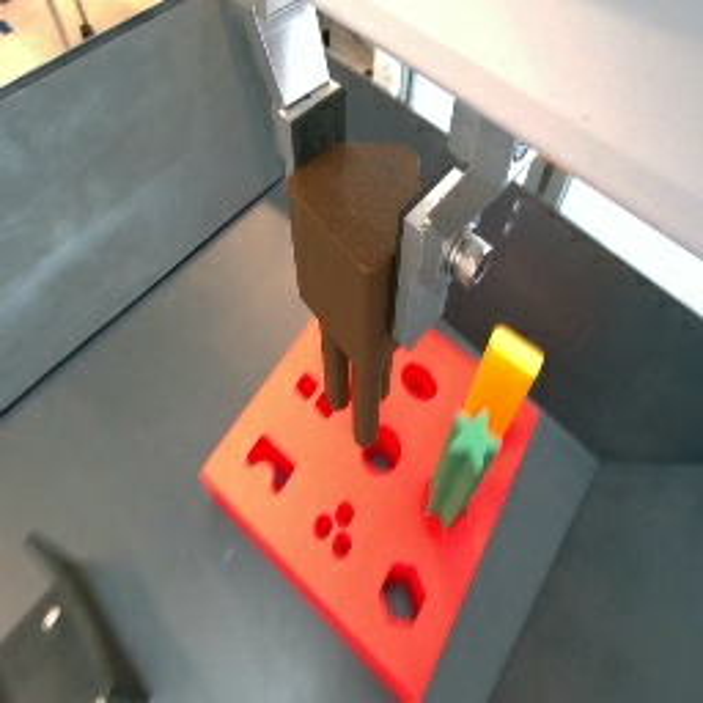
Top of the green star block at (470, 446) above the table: 151 millimetres
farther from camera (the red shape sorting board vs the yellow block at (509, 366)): the red shape sorting board
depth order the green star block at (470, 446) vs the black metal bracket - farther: the black metal bracket
